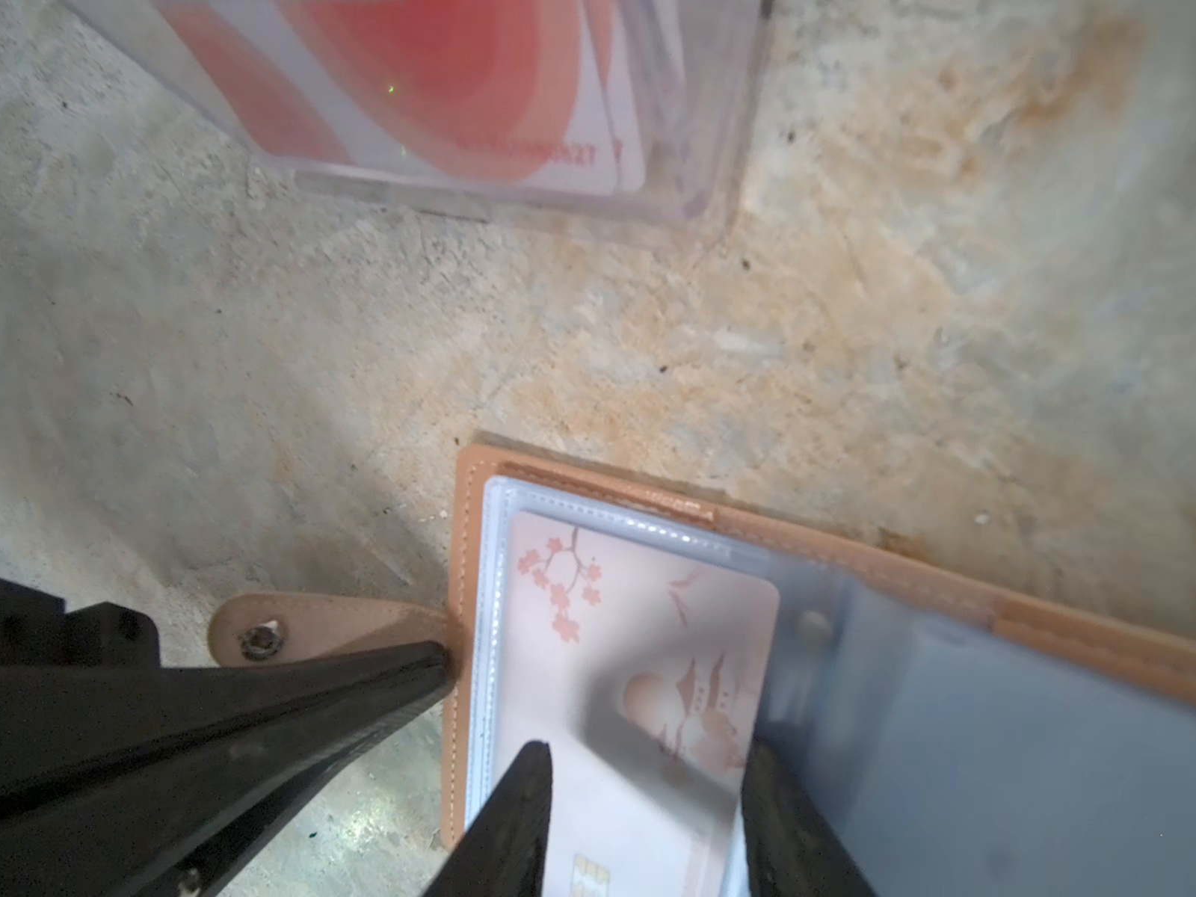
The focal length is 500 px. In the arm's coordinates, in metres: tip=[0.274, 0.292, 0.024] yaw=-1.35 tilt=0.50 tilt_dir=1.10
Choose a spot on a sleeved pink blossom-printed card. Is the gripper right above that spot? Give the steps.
Sleeved pink blossom-printed card: at (620, 614)
Where the gripper would land: (665, 729)
Gap right in the image ≈ -0.009 m
Gap up in the image ≈ 0.022 m
Image right, in the arm's axes = (cos(yaw), sin(yaw)) = (cos(-1.35), sin(-1.35)) = (0.219, -0.976)
Image up, in the arm's axes = (-sin(yaw), cos(yaw)) = (0.976, 0.219)
Move = gap right × image right + gap up × image up = -0.009 × (0.219, -0.976) + 0.022 × (0.976, 0.219) = (0.020, 0.014) m
Goal = tip + move = (0.274, 0.292) + (0.020, 0.014) = (0.294, 0.306) m
Distance to move = √(0.020² + 0.014²) = 0.024 m
Lined up (within 0.02 m)? 0.024 ≥ 0.02, so no
